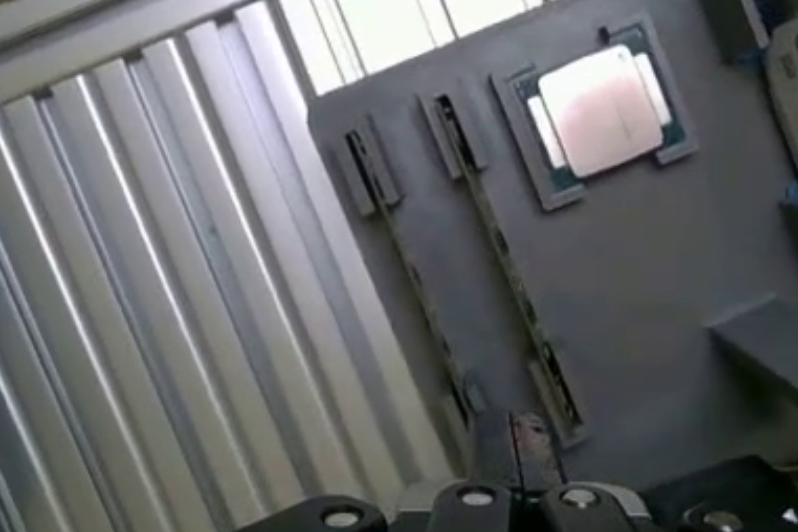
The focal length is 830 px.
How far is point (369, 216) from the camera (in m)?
0.333
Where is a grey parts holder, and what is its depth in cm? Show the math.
Position in the image: (556, 279)
Edges: (401, 340), (792, 179)
Apparent span = sqrt((792 - 401)**2 + (340 - 179)**2) = 423 px
True span ~ 17.0 cm
Distance = focal length * true span / apparent span = 830 * 17.0 / 423 = 33.4 cm
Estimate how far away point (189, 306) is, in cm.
34.1
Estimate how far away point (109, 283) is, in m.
0.341
